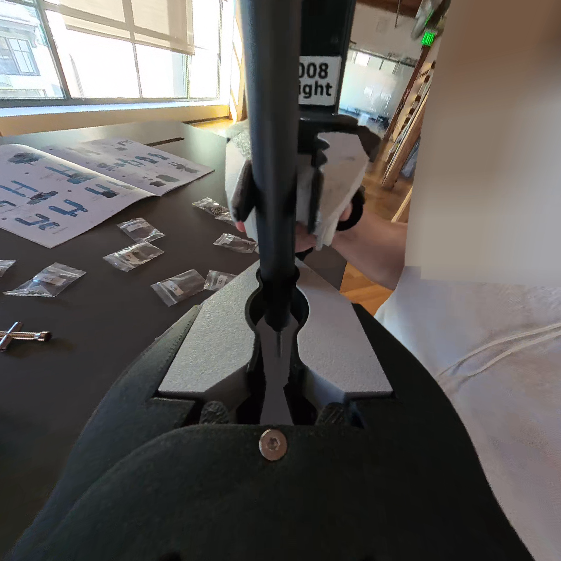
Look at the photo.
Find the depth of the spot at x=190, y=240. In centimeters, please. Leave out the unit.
37.7
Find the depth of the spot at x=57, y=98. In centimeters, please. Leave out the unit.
291.2
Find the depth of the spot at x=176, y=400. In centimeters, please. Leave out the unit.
6.3
